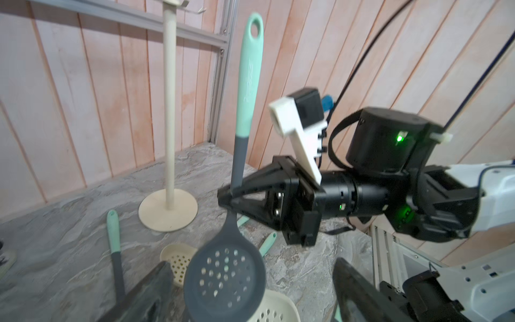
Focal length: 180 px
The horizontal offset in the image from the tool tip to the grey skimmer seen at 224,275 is 0.035 meters left.
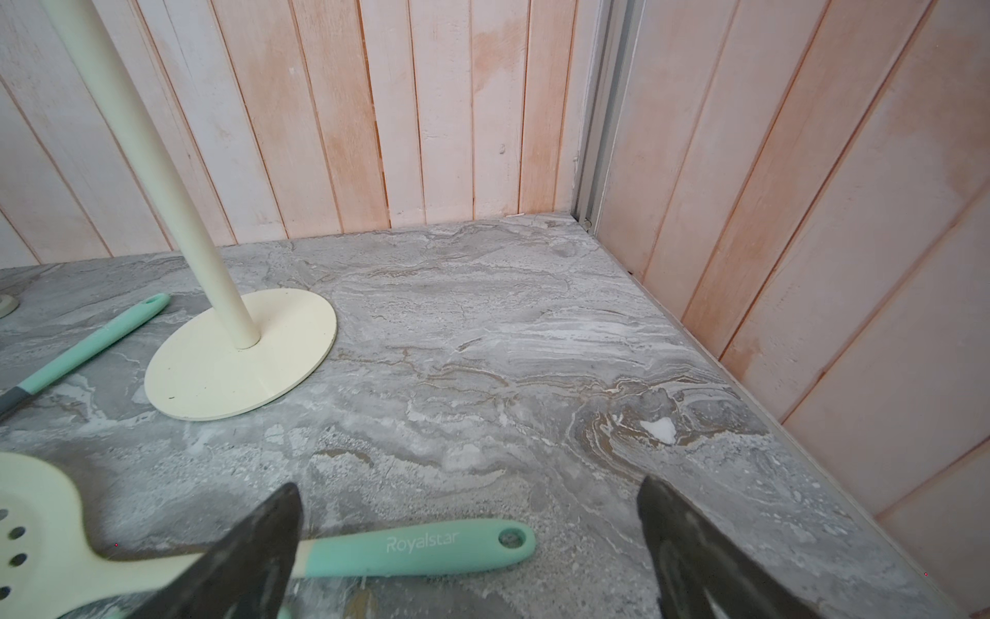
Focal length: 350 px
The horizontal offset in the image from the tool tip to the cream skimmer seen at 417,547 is 0.029 meters left.
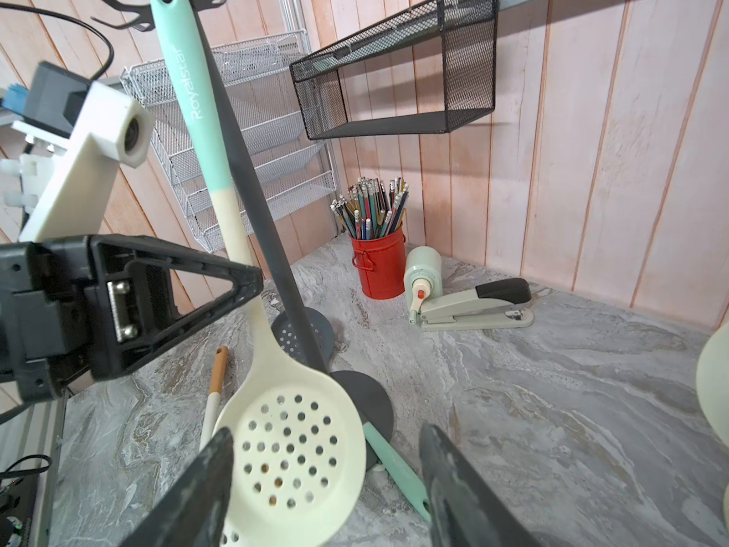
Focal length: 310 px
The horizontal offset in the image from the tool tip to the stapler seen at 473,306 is 0.202 meters right.
